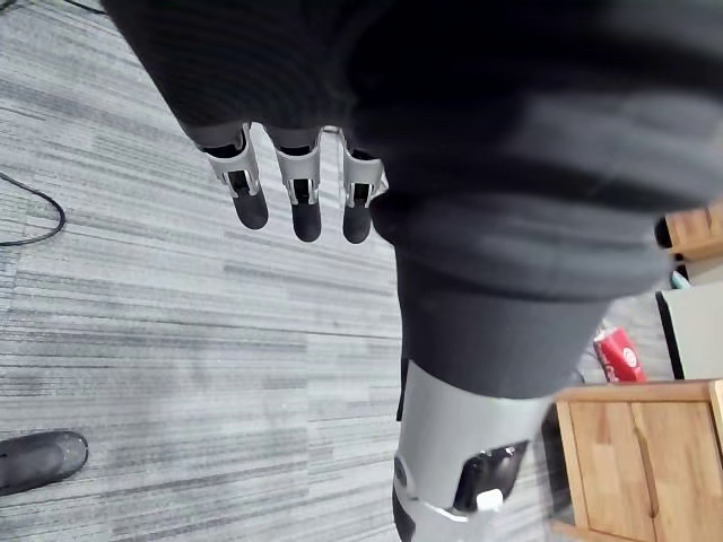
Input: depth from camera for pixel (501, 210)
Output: 5.5 cm
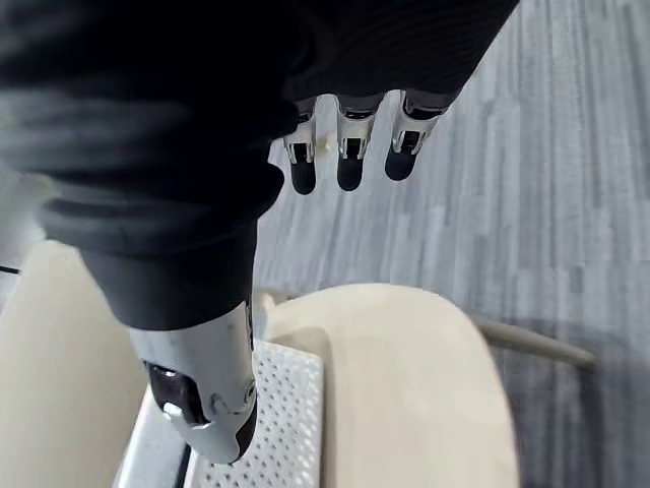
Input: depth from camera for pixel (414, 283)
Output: 81.4 cm
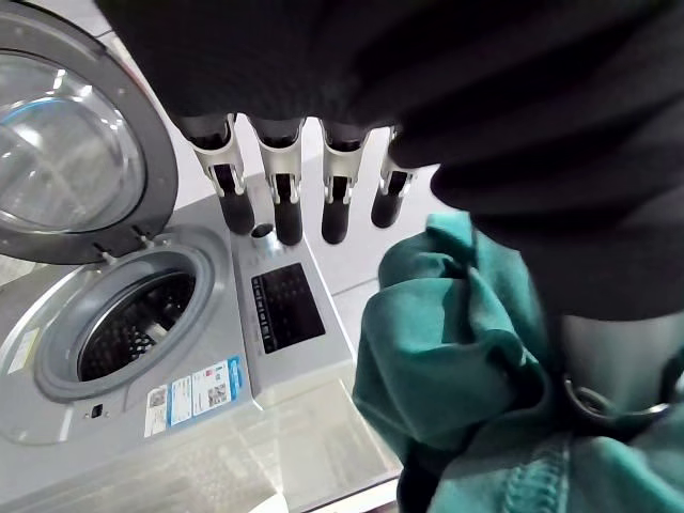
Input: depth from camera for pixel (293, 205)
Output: 16.1 cm
